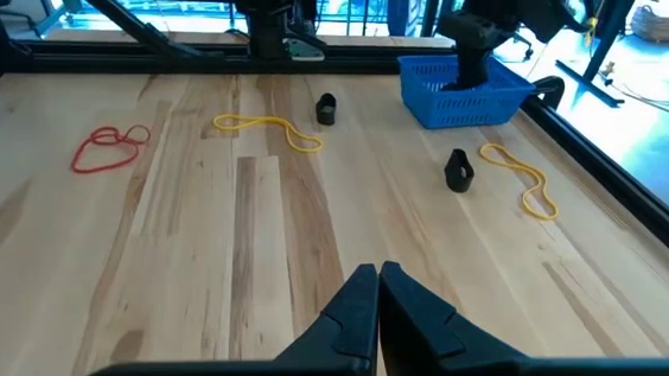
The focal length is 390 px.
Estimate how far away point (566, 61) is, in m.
3.170
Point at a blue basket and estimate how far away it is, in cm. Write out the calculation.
Position in the image: (480, 106)
Edges: (401, 92), (529, 92)
Span in pixels = 529 - 401 = 128 px
Physical span ≈ 16.2 cm
Distance from the camera = focal length × physical span / span in pixels = 390 × 16.2 / 128 = 49.4 cm
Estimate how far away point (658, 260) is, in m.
0.355
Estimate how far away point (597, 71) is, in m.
2.877
